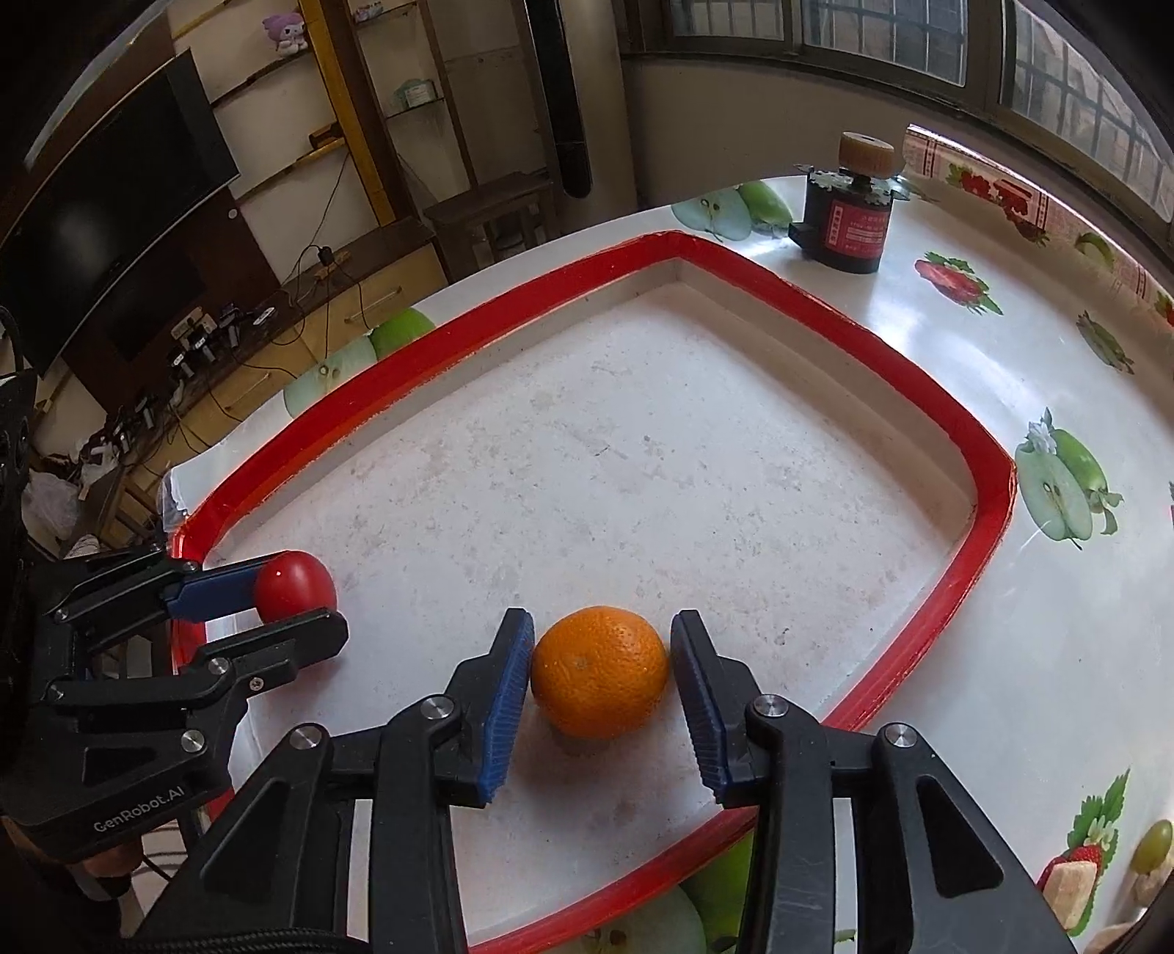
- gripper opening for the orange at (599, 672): 3.4 cm
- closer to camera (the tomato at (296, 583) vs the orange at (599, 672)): The orange
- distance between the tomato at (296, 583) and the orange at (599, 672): 10.7 cm
